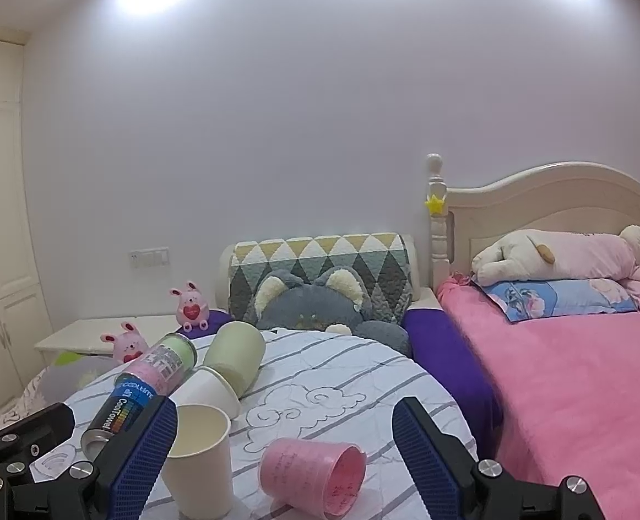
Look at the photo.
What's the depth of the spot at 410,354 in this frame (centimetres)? 85.8
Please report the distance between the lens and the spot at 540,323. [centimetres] 84.3
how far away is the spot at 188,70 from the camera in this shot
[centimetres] 125.8
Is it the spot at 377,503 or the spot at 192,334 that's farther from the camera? spot at 192,334
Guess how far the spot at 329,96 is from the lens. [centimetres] 123.3
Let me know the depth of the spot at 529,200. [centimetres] 118.5
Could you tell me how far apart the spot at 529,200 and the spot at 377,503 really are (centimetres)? 133.6
